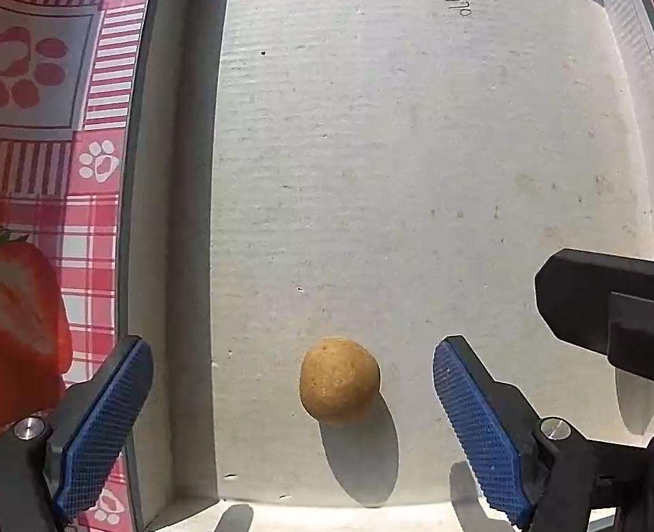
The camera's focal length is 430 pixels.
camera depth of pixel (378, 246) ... 147 millimeters
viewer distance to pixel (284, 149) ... 149 millimeters
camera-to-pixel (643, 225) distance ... 146 millimeters
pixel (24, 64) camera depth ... 143 millimeters
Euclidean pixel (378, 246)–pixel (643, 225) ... 117 millimeters
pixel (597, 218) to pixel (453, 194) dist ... 63 millimeters
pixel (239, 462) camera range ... 145 millimeters
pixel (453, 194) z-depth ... 147 millimeters
